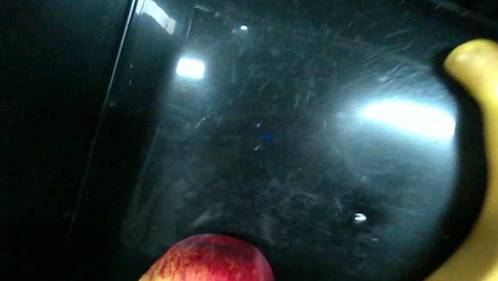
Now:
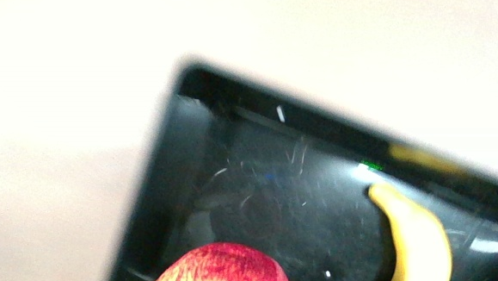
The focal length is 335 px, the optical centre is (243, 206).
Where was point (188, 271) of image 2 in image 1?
moved
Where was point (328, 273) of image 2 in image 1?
[360, 216]
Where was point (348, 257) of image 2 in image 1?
[398, 187]
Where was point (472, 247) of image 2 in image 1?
out of view
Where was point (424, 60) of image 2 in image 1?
out of view
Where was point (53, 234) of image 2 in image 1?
out of view
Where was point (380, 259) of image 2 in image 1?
[455, 191]
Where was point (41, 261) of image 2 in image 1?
out of view
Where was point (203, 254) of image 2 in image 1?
moved
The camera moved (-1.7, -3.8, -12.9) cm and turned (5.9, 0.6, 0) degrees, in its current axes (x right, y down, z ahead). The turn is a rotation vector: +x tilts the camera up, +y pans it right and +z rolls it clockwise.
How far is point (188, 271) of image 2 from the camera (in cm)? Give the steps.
Match in image 1: it moved, so can't triangulate
Estimated depth ≈ 13.0 cm
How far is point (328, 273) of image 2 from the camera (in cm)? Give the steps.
Match in image 1: (360, 216)
Lens distortion: small
Without the rotation = (360, 216) rotated by (-5.9, -0.6, 0) degrees = (357, 251)
Parallax in x = 357 − 328 = 29 px
Pixels from centre = 357 − 243 = 114 px
Depth = (focal length × move right − pixels from centre × move ahead) ÷ parallax = (335 × (-1.7) − 114 × (-12.9)) ÷ 29 = (-569.5 − (-1470.6)) ÷ 29 = 901.1 ÷ 29 = 31.1 cm
